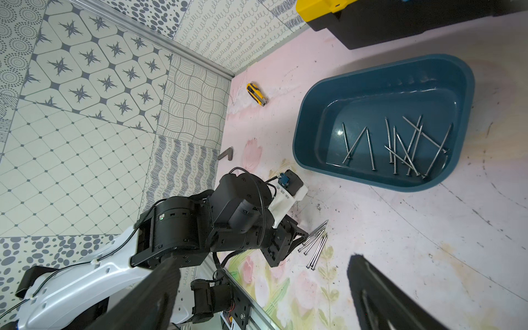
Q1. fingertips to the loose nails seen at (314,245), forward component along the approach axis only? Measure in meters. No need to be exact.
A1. About 0.21 meters along the axis.

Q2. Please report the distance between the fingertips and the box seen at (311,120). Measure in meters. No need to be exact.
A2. Something like 0.35 meters.

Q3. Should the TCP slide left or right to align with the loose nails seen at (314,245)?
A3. I'm going with right.

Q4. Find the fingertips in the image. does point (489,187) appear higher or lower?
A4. Point (489,187) is higher in the image.

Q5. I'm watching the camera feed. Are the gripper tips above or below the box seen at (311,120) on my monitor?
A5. The gripper tips appear below the box seen at (311,120) in the photo.

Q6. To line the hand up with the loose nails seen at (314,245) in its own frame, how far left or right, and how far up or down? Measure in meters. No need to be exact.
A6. Move 0.11 meters right and 0.23 meters down.

